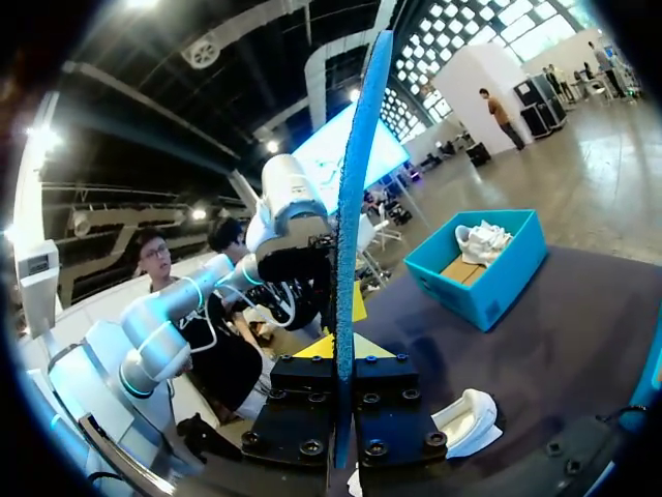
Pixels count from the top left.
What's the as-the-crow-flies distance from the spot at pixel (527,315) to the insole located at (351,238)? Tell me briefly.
That's roughly 50.5 centimeters.
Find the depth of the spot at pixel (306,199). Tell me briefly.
About 32.6 centimeters.
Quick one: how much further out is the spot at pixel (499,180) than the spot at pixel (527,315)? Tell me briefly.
By about 270.6 centimeters.
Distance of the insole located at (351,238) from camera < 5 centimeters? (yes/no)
no
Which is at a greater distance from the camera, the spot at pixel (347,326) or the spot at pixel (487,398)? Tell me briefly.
The spot at pixel (487,398) is the more distant one.
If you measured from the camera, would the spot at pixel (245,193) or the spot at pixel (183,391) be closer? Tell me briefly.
The spot at pixel (183,391).
